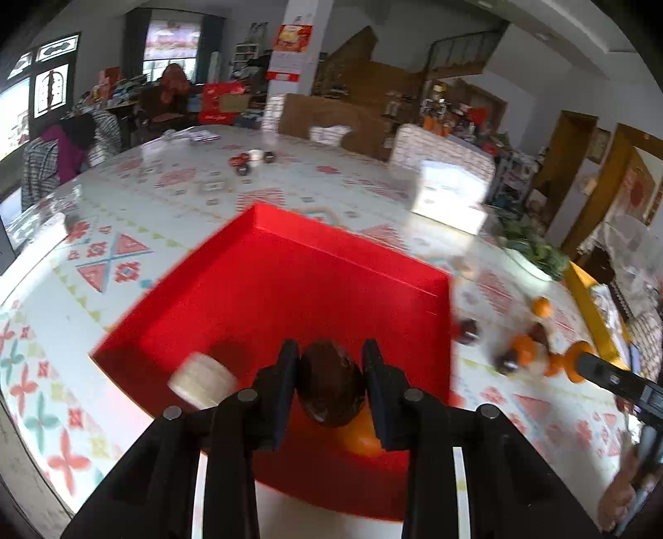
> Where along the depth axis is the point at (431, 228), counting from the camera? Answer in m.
Approximately 0.39 m.
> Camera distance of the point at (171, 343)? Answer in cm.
Looks like 16 cm.
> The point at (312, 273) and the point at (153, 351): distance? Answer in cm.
approx 16 cm
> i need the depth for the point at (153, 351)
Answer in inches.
Approximately 6 in.
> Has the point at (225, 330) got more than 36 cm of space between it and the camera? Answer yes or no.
no
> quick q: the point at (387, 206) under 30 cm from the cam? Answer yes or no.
no
